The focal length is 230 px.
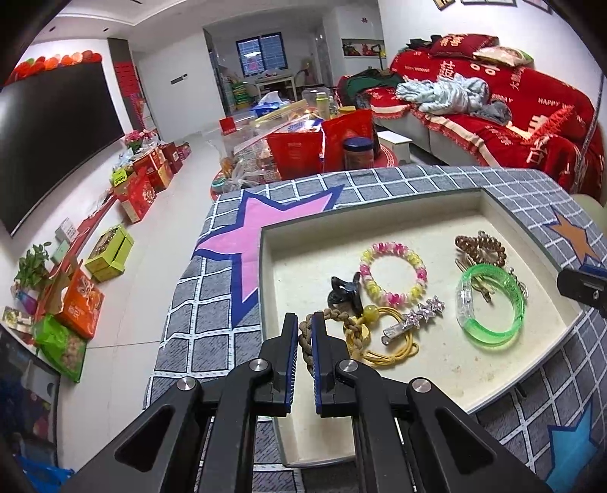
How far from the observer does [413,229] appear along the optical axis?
0.241 m

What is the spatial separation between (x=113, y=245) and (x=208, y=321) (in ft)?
5.051

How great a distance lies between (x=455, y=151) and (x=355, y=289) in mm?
1336

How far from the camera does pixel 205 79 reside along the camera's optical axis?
10.060 feet

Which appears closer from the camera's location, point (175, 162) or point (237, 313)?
point (237, 313)

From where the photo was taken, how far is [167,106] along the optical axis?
10.079 ft

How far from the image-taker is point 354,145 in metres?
0.596

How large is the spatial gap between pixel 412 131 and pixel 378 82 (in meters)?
1.216

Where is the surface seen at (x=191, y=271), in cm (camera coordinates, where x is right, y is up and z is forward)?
(-13.6, -1.4, 25.5)

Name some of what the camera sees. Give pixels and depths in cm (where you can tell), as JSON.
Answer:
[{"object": "brown braided cord", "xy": [304, 339]}, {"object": "pink-yellow bead bracelet", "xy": [393, 279]}, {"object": "green bangle", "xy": [491, 303]}, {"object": "cream tray", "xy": [436, 360], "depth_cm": 14.3}, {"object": "brown coil tie", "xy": [482, 248]}, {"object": "silver star clip", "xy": [417, 317], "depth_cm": 16.2}]

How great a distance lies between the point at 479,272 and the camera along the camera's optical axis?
174 mm

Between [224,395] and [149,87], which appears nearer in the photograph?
[224,395]

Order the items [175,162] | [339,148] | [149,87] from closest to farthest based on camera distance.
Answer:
[339,148] < [175,162] < [149,87]

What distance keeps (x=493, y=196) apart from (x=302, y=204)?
263mm

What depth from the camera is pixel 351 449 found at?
113 millimetres

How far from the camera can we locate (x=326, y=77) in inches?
163.21

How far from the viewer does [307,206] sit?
31.5cm

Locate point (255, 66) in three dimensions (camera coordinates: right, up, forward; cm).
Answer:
(-118.2, 450.8, 401.2)
